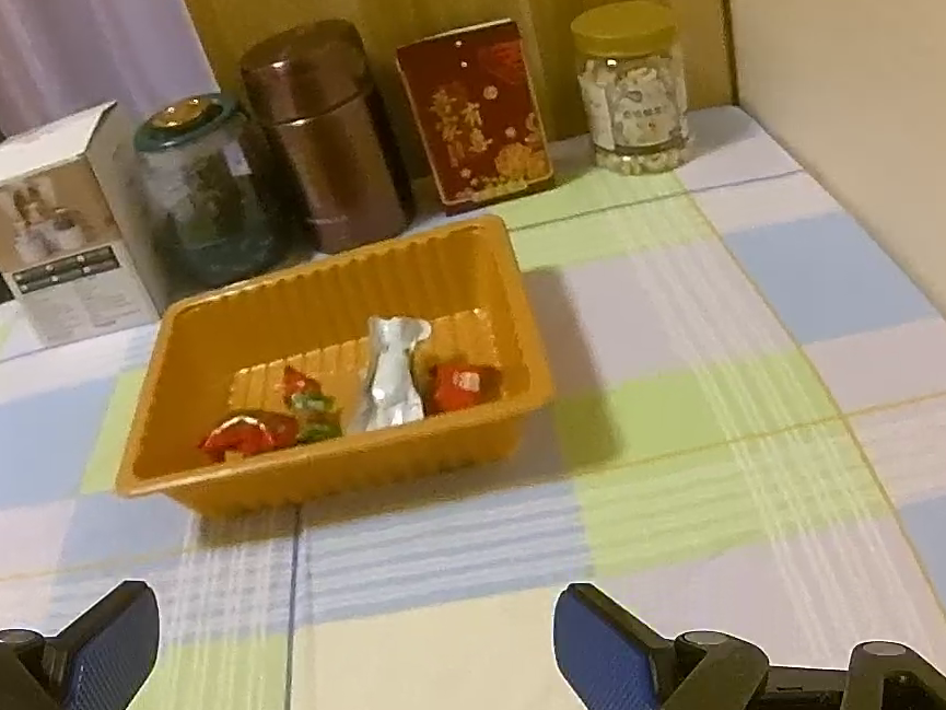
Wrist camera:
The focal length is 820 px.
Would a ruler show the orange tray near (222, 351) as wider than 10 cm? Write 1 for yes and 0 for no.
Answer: 1
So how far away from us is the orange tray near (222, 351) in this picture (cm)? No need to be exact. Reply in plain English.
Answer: Roughly 64 cm.
